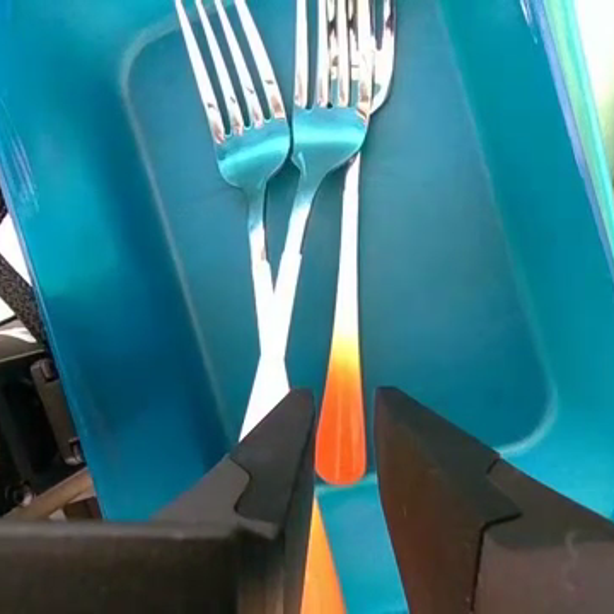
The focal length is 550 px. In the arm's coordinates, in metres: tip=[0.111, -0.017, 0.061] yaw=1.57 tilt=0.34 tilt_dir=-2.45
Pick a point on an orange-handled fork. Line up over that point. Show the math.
Orange-handled fork: pixel (348, 256)
Going straight down, the gripper lands at: (371, 349)
Offset right in the image ≈ -0.007 m
Offset up in the image ≈ 0.031 m
Image right, in the arm's axes = (cos(yaw), sin(yaw)) = (cos(1.57), sin(1.57)) = (0.001, 1.000)
Image up, in the arm's axes = (-sin(yaw), cos(yaw)) = (-1.000, 0.001)
Move = offset right · image right + offset up · image up = -0.007 · (0.001, 1.000) + 0.031 · (-1.000, 0.001) = (-0.031, -0.007) m
New position = tip + move = (0.111, -0.017) + (-0.031, -0.007) = (0.080, -0.024) m
Distance to move = √((-0.031)² + (-0.007)²) = 0.032 m
Lined up to begin with (within 0.02 m)? 0.032 ≥ 0.02, so no
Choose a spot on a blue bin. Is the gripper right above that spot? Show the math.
Blue bin: pixel (456, 275)
Going straight down, the gripper lands at: (371, 349)
Offset right in the image ≈ 0.027 m
Offset up in the image ≈ 0.025 m
Image right, in the arm's axes = (cos(yaw), sin(yaw)) = (cos(1.57), sin(1.57)) = (0.001, 1.000)
Image up, in the arm's axes = (-sin(yaw), cos(yaw)) = (-1.000, 0.001)
Move = offset right · image right + offset up · image up = 0.027 · (0.001, 1.000) + 0.025 · (-1.000, 0.001) = (-0.025, 0.027) m
New position = tip + move = (0.111, -0.017) + (-0.025, 0.027) = (0.086, 0.010) m
Distance to move = √((-0.025)² + 0.027²) = 0.037 m
Lined up (within 0.02 m)? 0.037 ≥ 0.02, so no
